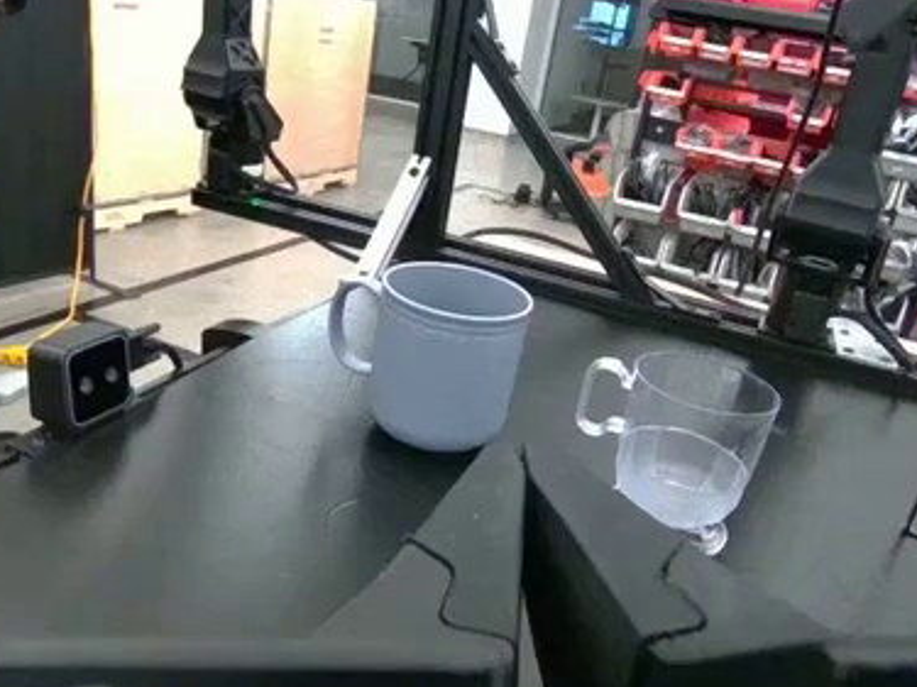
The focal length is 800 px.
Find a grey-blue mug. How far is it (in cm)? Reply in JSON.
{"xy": [426, 382], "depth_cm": 43.0}
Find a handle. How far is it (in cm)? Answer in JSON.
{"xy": [355, 363], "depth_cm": 48.9}
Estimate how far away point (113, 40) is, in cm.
284.0
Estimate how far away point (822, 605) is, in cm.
38.4
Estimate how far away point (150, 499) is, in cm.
38.1
